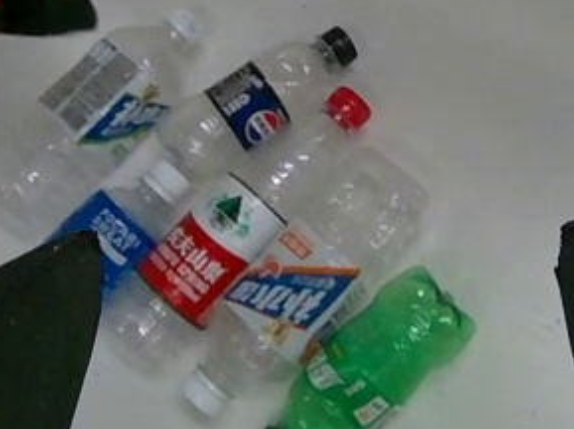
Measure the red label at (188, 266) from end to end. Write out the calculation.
Actual size ≈ 5.3 cm
Edges: (161, 243), (221, 294)
Size in pixels = √((221 − 161)² + (294 − 243)²) = 79 px
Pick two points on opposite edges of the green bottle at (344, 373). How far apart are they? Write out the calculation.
Actual size ≈ 5.7 cm
Edges: (320, 348), (388, 417)
Size in pixels = √((388 − 320)² + (417 − 348)²) = 97 px
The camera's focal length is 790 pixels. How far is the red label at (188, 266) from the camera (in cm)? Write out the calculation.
Depth = focal length × actual size ÷ size in pixels = 790 × 5.3 ÷ 79 = 53.0 cm
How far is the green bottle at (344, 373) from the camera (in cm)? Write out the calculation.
Depth = focal length × actual size ÷ size in pixels = 790 × 5.7 ÷ 97 = 46.4 cm
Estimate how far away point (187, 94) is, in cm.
62.5
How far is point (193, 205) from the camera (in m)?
0.53
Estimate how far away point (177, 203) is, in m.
0.56
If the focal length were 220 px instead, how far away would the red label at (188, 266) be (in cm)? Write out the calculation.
Depth = focal length × actual size ÷ size in pixels = 220 × 5.3 ÷ 79 = 14.8 cm
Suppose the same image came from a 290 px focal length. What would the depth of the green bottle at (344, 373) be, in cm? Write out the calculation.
Depth = focal length × actual size ÷ size in pixels = 290 × 5.7 ÷ 97 = 17.0 cm
